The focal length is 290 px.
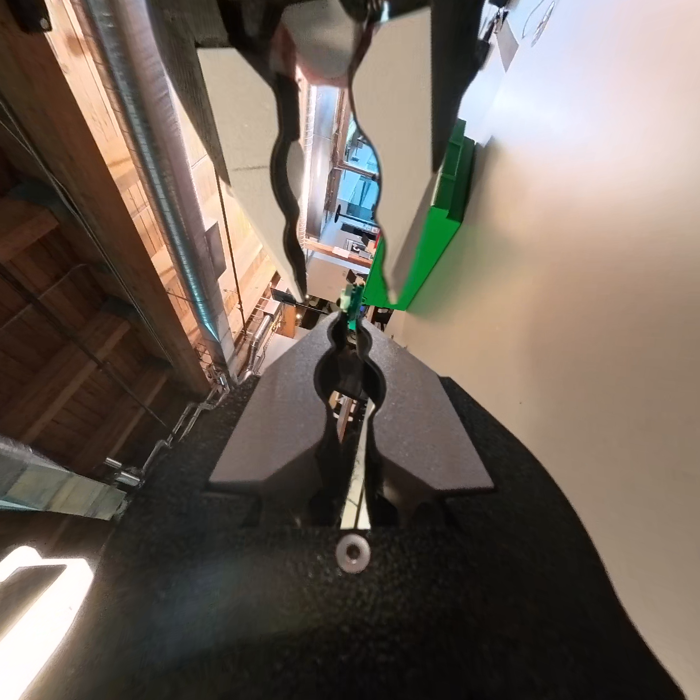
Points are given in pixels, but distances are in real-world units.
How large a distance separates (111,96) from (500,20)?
2329mm

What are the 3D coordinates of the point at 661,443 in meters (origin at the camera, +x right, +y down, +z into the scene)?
(0.102, 0.031, 0.097)

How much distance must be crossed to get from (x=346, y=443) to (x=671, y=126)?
1622 mm

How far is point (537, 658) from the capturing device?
1.56 inches

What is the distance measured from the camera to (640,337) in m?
0.11

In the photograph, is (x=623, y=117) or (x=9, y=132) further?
(x=9, y=132)

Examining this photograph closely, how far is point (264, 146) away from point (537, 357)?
0.565ft

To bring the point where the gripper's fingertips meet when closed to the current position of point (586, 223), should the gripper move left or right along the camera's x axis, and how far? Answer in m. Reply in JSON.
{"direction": "right", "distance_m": 0.132}

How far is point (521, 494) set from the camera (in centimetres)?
6.3

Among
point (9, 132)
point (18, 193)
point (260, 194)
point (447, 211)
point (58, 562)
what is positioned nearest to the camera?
point (260, 194)

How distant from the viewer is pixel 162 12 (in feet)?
0.30

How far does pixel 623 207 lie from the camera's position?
5.57 inches

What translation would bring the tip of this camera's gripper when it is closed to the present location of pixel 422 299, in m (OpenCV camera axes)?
(0.128, -0.075, 0.373)

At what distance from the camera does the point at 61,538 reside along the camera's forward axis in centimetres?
311.2

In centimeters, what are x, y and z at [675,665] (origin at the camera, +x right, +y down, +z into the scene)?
(8.6, 8.3, 7.8)

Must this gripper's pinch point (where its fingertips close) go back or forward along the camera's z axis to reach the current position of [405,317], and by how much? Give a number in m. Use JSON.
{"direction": "forward", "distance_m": 0.477}

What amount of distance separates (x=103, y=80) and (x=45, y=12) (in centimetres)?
41.4

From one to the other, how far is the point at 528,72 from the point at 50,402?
3678mm

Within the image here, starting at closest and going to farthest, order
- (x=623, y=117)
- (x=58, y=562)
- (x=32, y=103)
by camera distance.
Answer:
(x=623, y=117) → (x=58, y=562) → (x=32, y=103)

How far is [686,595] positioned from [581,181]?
8.01 inches

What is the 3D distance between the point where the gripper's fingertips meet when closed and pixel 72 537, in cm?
485.5

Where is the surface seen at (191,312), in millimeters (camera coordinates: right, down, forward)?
(-2405, -561, 4449)

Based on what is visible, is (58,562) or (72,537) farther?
(72,537)

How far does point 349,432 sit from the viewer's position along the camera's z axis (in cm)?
246.1

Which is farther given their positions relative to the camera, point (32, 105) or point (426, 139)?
point (32, 105)

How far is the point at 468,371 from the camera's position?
0.830ft

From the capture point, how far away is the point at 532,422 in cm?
15.8
